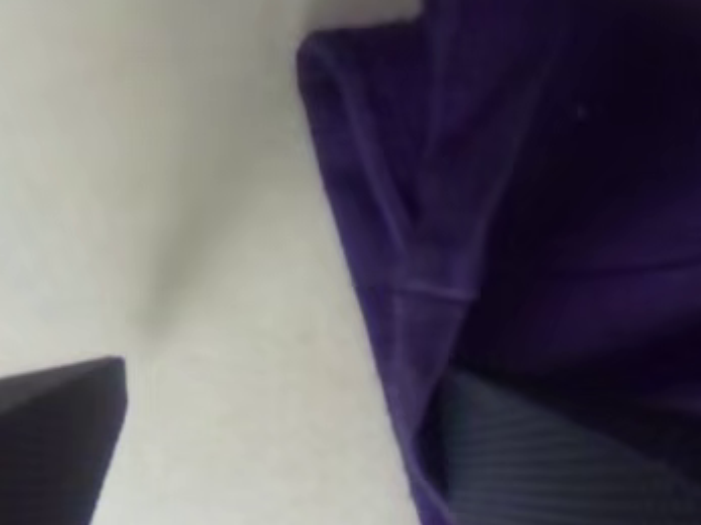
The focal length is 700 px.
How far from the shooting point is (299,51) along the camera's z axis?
0.433 feet

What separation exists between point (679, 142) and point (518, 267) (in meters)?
0.049

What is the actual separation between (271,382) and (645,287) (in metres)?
0.080

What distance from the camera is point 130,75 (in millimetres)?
124

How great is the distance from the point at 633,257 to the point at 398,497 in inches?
2.71

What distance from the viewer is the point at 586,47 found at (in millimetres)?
131

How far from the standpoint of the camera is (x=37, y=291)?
119 mm

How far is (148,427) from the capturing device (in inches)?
4.89

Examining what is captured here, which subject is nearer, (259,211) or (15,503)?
(15,503)

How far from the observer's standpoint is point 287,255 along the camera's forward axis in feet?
0.432

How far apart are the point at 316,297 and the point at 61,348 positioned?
49mm

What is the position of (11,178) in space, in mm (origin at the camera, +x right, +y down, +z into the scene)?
(-63, -15, 118)

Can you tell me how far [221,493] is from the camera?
128 millimetres

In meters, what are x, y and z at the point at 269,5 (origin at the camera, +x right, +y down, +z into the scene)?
(-0.015, -0.051, 0.131)

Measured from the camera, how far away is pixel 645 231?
0.139 m

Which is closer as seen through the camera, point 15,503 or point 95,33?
point 15,503

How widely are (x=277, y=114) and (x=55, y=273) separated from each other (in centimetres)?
5.2

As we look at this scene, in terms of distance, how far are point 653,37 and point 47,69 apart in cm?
12.6

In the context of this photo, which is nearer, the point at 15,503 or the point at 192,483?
the point at 15,503

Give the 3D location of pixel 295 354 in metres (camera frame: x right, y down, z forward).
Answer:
(-0.010, 0.018, 0.132)

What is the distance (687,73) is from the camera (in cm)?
13.9
